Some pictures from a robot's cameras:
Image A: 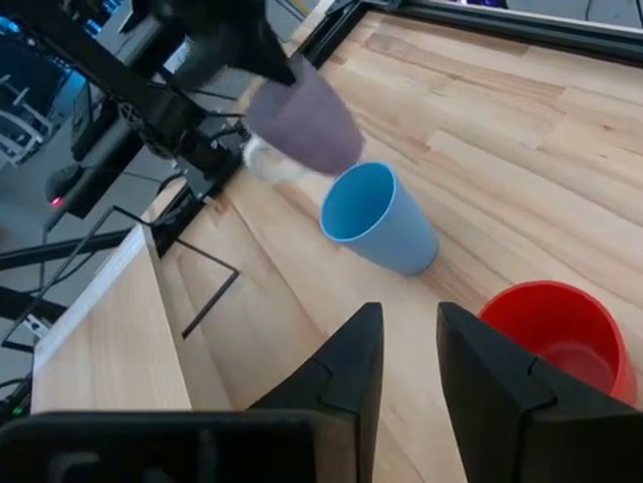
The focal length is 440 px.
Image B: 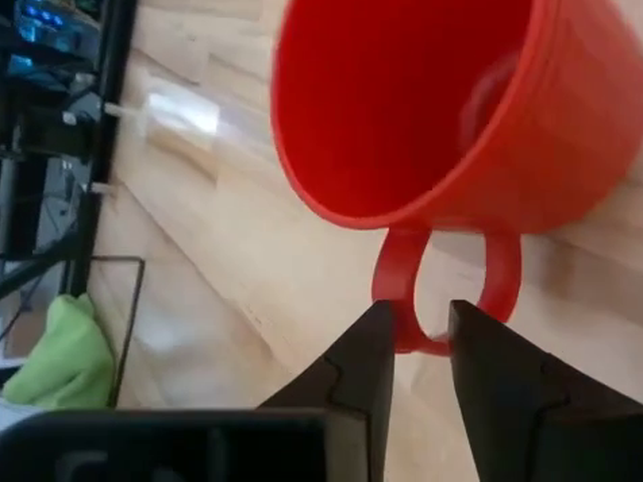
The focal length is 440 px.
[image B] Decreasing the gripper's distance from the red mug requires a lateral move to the right.
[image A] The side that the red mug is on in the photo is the right.
